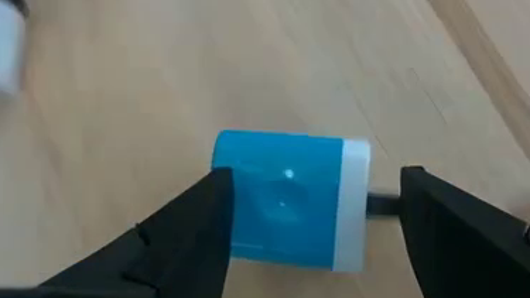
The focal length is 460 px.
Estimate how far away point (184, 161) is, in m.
0.15
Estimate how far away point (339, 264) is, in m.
0.11
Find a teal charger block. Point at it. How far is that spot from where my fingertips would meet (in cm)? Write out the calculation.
Where the fingertips would meet: at (327, 195), depth ≈ 10.9 cm
Teal charger block: at (289, 201), depth ≈ 11.2 cm
Forward = object depth − fingertip depth = 11.2 − 10.9 = 0.3 cm
Right of the fingertips ≈ -0.9 cm
Down from the fingertips ≈ 0.2 cm
Distance = √(forward² + right² + down²) = √(0.3² + (-0.9)² + 0.2²) = 1.0 cm
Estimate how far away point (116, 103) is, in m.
0.15
